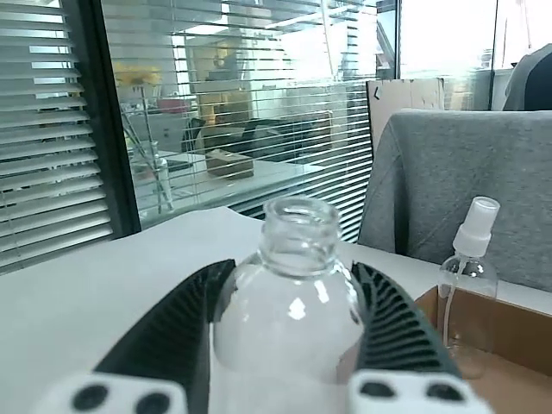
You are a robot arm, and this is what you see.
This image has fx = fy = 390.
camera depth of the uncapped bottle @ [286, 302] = 10.1 cm
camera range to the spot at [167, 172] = 84.3 cm
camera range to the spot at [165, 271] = 53.6 cm
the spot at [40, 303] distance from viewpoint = 46.9 cm
